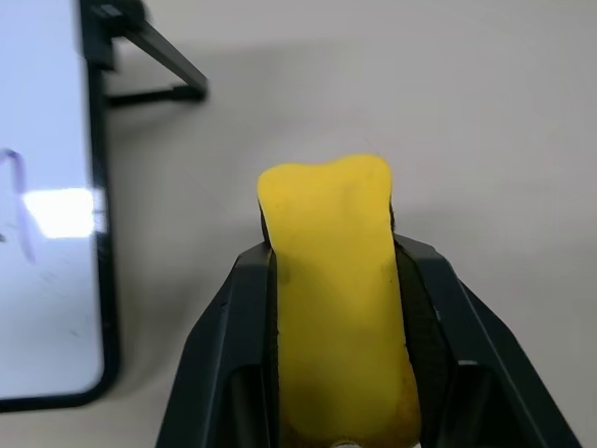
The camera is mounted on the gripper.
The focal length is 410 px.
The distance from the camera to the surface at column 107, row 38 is 12 cm.
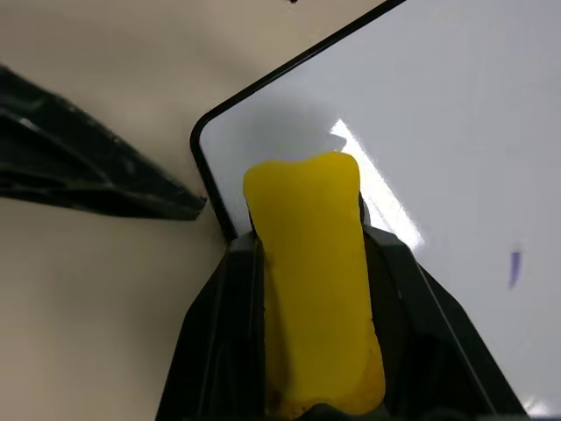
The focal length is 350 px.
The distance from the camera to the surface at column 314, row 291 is 8 cm.
